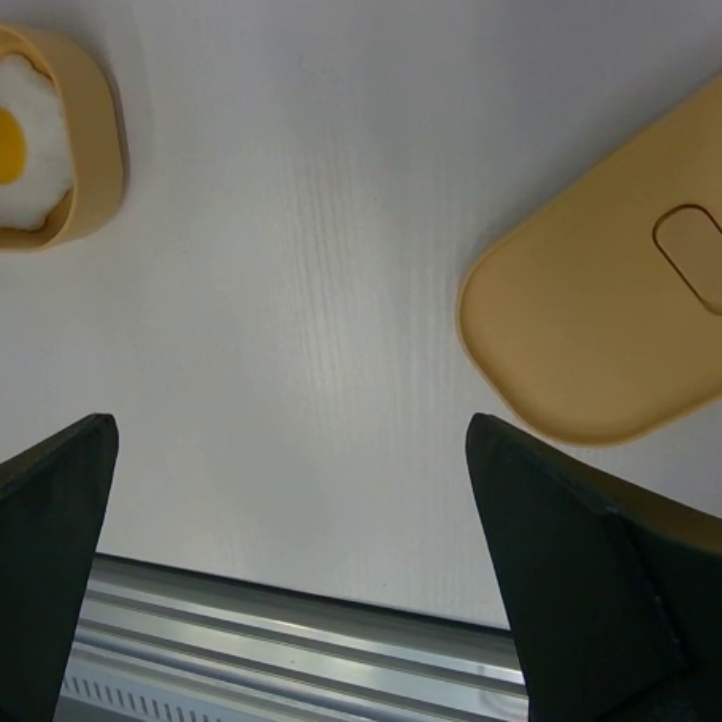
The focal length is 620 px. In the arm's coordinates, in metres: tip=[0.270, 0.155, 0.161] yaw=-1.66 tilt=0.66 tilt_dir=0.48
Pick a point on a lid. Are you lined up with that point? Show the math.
Lid: at (640, 310)
Spot straight below the gripper: (421, 289)
Offset right in the picture ~ 0.088 m
Offset up in the picture ~ 0.001 m
Picture right, in the arm's axes = (cos(yaw), sin(yaw)) = (cos(-1.66), sin(-1.66)) = (-0.089, -0.996)
Picture up, in the arm's axes = (-sin(yaw), cos(yaw)) = (0.996, -0.089)
Move = offset right * picture right + offset up * picture up = 0.088 * (-0.089, -0.996) + 0.001 * (0.996, -0.089) = (-0.007, -0.088) m
Target = tip + move = (0.270, 0.155) + (-0.007, -0.088) = (0.263, 0.067) m
Distance to move = sqrt((-0.007)**2 + (-0.088)**2) = 0.088 m
Lined up (within 0.02 m)? 0.088 >= 0.02, so no
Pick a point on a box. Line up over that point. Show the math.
Box: at (100, 135)
Spot straight below the gripper: (421, 289)
Offset right in the picture ~ -0.150 m
Offset up in the picture ~ 0.068 m
Picture right, in the arm's axes = (cos(yaw), sin(yaw)) = (cos(-1.66), sin(-1.66)) = (-0.089, -0.996)
Picture up, in the arm's axes = (-sin(yaw), cos(yaw)) = (0.996, -0.089)
Move = offset right * picture right + offset up * picture up = -0.150 * (-0.089, -0.996) + 0.068 * (0.996, -0.089) = (0.081, 0.143) m
Target = tip + move = (0.270, 0.155) + (0.081, 0.143) = (0.351, 0.298) m
Distance to move = sqrt(0.081**2 + 0.143**2) = 0.164 m
Lined up already (within 0.02 m)? 0.164 >= 0.02, so no
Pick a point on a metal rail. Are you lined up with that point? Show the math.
Metal rail: at (307, 643)
Spot straight below the gripper: (421, 289)
Offset right in the picture ~ -0.060 m
Offset up in the picture ~ -0.228 m
Picture right, in the arm's axes = (cos(yaw), sin(yaw)) = (cos(-1.66), sin(-1.66)) = (-0.089, -0.996)
Picture up, in the arm's axes = (-sin(yaw), cos(yaw)) = (0.996, -0.089)
Move = offset right * picture right + offset up * picture up = -0.060 * (-0.089, -0.996) + (-0.228) * (0.996, -0.089) = (-0.222, 0.080) m
Target = tip + move = (0.270, 0.155) + (-0.222, 0.080) = (0.048, 0.235) m
Distance to move = sqrt((-0.222)**2 + 0.080**2) = 0.236 m
Lined up (within 0.02 m)? 0.236 >= 0.02, so no
